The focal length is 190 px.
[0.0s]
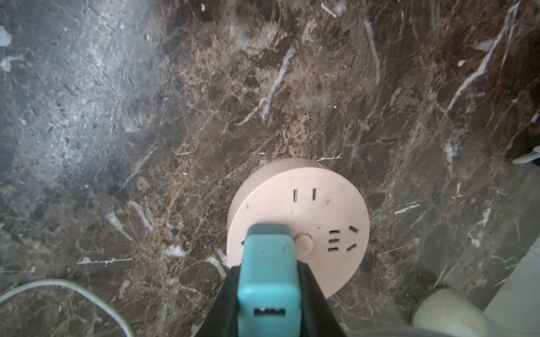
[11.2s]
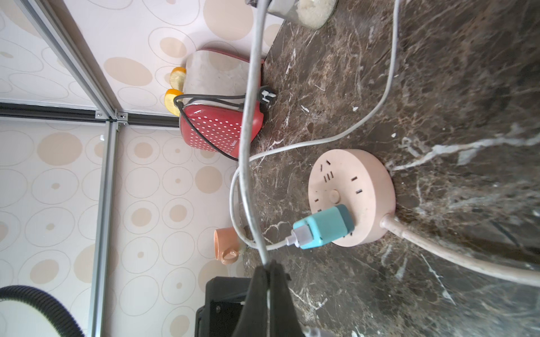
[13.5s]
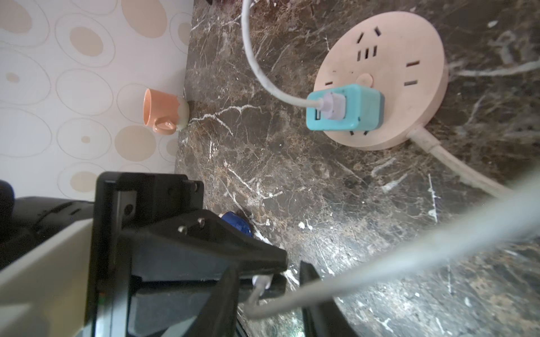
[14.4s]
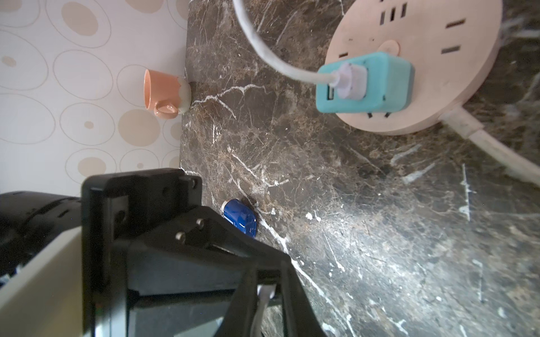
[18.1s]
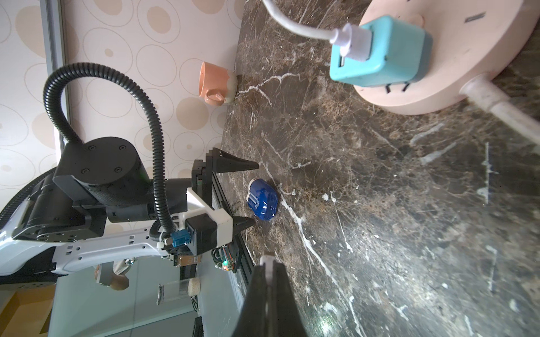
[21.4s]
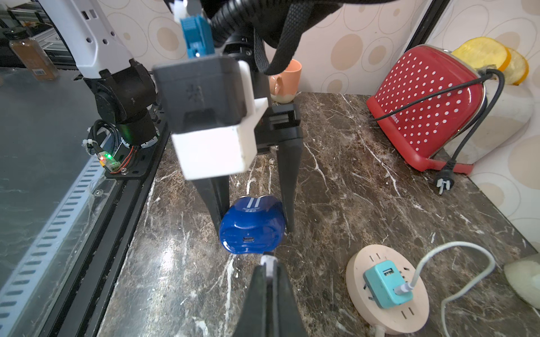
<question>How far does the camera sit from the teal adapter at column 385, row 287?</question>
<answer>21.4 centimetres</answer>
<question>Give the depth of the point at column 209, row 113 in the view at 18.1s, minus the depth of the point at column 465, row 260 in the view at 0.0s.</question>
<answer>46.8 centimetres</answer>
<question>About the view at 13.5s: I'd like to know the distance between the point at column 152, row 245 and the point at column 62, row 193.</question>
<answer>64.1 centimetres</answer>
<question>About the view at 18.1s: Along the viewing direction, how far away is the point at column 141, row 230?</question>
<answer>41.2 centimetres</answer>
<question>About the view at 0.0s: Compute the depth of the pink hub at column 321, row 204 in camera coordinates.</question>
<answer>11.8 centimetres</answer>
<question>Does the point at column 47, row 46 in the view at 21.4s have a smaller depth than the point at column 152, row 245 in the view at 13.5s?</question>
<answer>no</answer>
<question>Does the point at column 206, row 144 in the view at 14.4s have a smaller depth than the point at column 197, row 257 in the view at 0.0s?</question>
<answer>no</answer>
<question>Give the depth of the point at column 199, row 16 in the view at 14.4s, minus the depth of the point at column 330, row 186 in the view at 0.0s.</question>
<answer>31.3 centimetres</answer>
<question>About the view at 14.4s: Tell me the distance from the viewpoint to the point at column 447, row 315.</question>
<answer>13.4 centimetres</answer>
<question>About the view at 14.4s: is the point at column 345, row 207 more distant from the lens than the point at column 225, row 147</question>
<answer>no</answer>
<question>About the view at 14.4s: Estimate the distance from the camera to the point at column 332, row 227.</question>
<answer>20.0 centimetres</answer>
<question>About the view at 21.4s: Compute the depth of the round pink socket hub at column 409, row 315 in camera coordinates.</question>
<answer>24.0 centimetres</answer>
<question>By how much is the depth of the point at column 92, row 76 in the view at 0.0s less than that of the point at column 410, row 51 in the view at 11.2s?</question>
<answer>5.7 centimetres</answer>
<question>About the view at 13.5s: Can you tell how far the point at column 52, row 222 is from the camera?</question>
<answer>11.8 centimetres</answer>
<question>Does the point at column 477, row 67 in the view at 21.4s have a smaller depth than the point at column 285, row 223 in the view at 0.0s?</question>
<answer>no</answer>
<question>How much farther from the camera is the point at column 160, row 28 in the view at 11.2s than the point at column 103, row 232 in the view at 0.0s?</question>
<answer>28.0 centimetres</answer>
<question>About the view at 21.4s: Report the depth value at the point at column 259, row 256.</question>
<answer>29.3 centimetres</answer>
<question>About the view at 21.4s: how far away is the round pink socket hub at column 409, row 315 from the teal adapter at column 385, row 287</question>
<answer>7.1 centimetres</answer>
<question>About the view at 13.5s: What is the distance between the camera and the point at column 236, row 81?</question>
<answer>35.3 centimetres</answer>
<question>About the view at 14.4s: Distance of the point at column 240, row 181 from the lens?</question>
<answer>33.1 centimetres</answer>
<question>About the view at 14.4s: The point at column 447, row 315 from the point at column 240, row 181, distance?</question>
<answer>27.5 centimetres</answer>
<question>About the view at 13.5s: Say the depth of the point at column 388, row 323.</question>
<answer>16.8 centimetres</answer>
